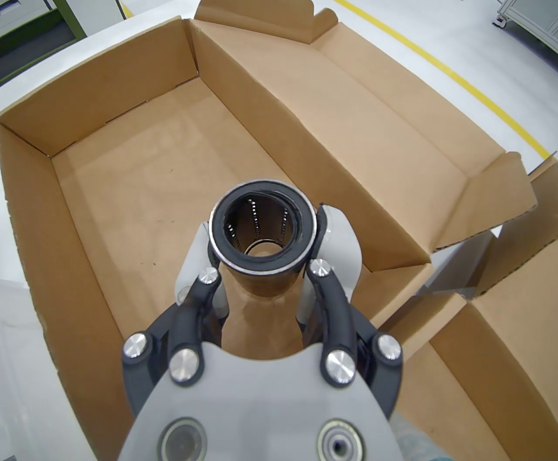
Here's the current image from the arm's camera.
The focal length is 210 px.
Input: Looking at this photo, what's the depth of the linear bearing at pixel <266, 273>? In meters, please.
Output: ~0.093 meters.
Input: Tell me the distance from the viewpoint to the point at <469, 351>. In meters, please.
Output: ~0.129 meters.
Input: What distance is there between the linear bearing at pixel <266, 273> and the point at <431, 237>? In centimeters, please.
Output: ~11.0 centimeters.
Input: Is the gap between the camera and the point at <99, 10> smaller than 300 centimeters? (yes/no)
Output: Yes.
